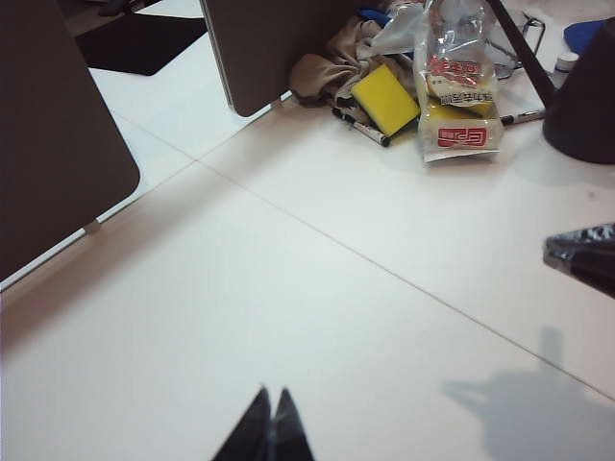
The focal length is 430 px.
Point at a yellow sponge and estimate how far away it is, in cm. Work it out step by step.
Pixel: (381, 95)
Opposite edges: (366, 76), (404, 124)
Size in the image = √((404 - 366)² + (124 - 76)²) = 61 px
Physical size ≈ 10.3 cm
Depth = focal length · physical size / size in the image = 430 · 10.3 / 61 = 72.6 cm
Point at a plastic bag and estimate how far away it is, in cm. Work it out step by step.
Pixel: (459, 124)
Opposite edges: (415, 81), (495, 75)
Size in the image = √((495 - 415)² + (81 - 75)²) = 80 px
Physical size ≈ 12.9 cm
Depth = focal length · physical size / size in the image = 430 · 12.9 / 80 = 69.3 cm
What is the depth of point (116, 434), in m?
0.460
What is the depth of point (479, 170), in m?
0.676
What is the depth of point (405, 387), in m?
0.461
